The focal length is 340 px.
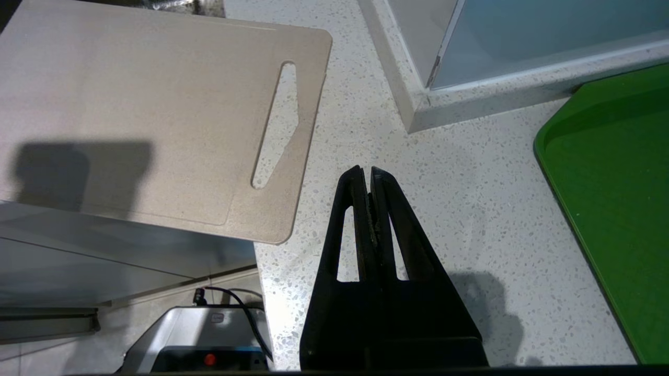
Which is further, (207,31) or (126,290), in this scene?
(126,290)

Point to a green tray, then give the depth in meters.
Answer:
[611, 198], 0.315 meters

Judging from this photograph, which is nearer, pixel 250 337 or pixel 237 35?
pixel 237 35

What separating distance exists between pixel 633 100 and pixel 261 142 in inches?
14.79

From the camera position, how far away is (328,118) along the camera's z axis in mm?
355

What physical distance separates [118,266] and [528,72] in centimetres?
81.1

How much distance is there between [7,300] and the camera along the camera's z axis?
2.570ft

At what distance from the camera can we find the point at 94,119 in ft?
1.17

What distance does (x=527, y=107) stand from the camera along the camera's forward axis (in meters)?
0.35

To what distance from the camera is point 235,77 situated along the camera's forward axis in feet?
1.23

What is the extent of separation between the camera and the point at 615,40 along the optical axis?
11.88 inches

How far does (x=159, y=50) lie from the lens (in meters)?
0.39

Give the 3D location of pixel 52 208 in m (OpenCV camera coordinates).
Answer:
(-0.275, 0.017, 0.320)

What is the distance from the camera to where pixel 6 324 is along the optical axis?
0.86m

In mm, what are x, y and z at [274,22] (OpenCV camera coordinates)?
(-74, -203, 400)

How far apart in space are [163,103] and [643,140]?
50.4 centimetres

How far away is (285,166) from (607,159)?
12.69 inches

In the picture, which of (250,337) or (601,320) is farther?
(250,337)
